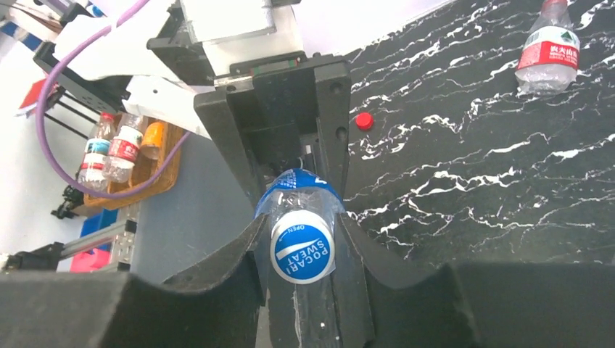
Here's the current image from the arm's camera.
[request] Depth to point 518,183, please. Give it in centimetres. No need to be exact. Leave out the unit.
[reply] 44
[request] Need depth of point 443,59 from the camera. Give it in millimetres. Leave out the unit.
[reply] 581
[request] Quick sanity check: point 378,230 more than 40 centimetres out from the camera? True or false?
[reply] true
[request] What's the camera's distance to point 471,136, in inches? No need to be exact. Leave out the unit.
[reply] 20
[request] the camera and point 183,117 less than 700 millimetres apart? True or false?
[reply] true
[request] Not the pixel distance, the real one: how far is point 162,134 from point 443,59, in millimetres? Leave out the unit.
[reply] 654
